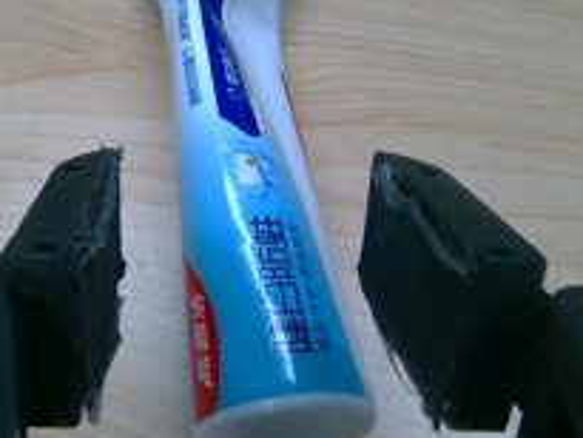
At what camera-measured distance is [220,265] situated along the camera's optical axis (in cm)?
13.0

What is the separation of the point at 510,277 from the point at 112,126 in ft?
0.486

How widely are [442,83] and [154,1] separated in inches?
4.28

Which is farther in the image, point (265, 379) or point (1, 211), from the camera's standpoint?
point (1, 211)

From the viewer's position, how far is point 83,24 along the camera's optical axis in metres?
0.217

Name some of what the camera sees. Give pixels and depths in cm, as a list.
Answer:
- soft blue-and-white plastic toothpaste tube [245, 191]: 13.8 cm

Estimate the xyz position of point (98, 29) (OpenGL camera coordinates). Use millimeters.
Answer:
(-71, 70, -216)

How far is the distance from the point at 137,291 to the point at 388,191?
9.1 centimetres

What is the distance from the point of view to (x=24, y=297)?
0.228 feet

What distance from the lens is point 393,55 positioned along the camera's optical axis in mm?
222

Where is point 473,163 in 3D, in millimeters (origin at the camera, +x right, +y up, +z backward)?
(54, 17, -199)

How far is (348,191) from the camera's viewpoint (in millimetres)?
187

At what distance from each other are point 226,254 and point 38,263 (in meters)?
0.064

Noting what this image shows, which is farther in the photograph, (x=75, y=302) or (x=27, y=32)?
(x=27, y=32)

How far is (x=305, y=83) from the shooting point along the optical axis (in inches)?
8.27

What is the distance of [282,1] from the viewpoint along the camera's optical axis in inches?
9.18

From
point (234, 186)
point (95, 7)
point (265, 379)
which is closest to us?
point (265, 379)

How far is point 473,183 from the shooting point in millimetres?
194
